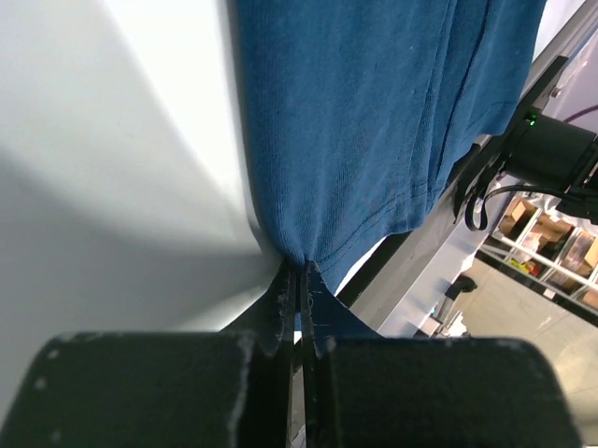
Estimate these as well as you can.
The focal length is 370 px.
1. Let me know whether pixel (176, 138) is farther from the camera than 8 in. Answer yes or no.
no
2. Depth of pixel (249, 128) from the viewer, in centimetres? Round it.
Pixel (249, 128) sits about 10 cm away.
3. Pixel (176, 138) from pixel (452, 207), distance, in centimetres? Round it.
It's about 31 cm.
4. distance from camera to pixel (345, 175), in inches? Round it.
Estimated at 6 in.
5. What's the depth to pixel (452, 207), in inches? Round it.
Approximately 13 in.
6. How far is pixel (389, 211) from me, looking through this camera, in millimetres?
It's roughly 207 mm from the lens.
